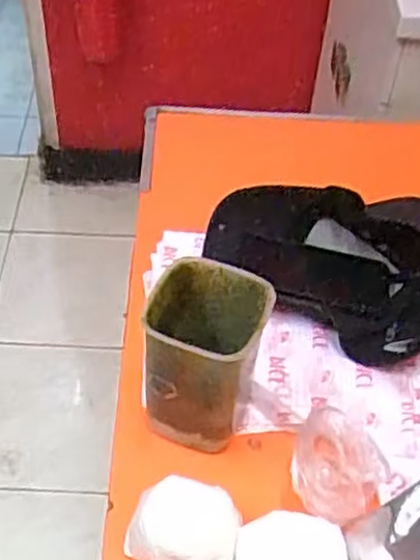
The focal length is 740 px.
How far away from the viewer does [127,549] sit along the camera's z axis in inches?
22.91

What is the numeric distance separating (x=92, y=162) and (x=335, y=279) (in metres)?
1.657

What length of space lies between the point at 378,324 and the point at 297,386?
0.415 feet

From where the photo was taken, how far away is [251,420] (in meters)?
0.690

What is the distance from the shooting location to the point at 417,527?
555 millimetres

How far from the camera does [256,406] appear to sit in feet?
2.286

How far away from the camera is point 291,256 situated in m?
0.856

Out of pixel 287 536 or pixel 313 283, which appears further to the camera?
pixel 313 283

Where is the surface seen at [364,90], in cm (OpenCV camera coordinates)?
(26.7, -32.1, 138.7)

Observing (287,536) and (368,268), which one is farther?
(368,268)

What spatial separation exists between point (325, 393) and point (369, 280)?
174 millimetres

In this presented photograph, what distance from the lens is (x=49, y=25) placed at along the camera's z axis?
6.738 feet

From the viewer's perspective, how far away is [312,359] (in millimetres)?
755

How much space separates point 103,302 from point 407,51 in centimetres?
93.1

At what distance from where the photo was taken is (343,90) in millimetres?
1475

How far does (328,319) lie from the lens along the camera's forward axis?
31.62 inches

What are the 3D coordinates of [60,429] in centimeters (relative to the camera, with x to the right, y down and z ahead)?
(-33.7, 33.7, 162.2)

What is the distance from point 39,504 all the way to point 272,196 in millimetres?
934

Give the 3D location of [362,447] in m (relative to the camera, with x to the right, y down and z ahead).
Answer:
(0.136, 0.150, 0.652)

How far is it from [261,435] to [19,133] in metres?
2.028
